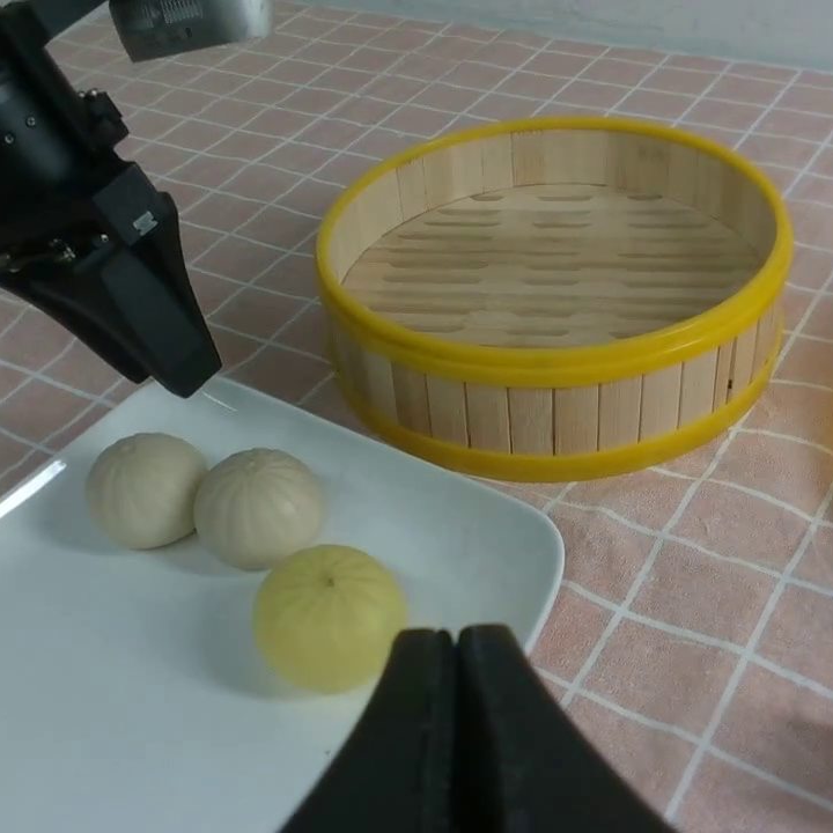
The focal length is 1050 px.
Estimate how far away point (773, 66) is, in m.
0.691
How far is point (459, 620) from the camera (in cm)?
39.1
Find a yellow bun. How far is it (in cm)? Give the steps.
Location: (330, 613)
Opposite edges: (289, 684), (363, 552)
Span in the image = √((363 − 289)² + (684 − 552)²) = 151 px
Physical span ≈ 5.4 cm
Distance = focal length × physical span ÷ span in the image = 1050 × 5.4 ÷ 151 = 37.5 cm
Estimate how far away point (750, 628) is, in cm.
37.4
